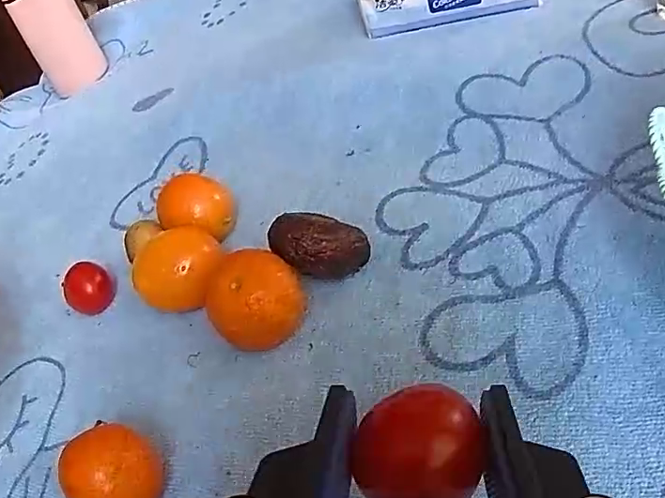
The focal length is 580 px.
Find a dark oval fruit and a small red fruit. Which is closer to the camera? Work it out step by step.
Dark oval fruit: at (317, 244), depth ≈ 22.1 cm
Small red fruit: at (421, 447), depth ≈ 10.2 cm
Depths: 10.2 < 22.1
Closer: small red fruit
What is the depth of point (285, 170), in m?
0.305
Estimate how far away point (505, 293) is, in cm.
21.6
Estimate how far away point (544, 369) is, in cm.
18.9
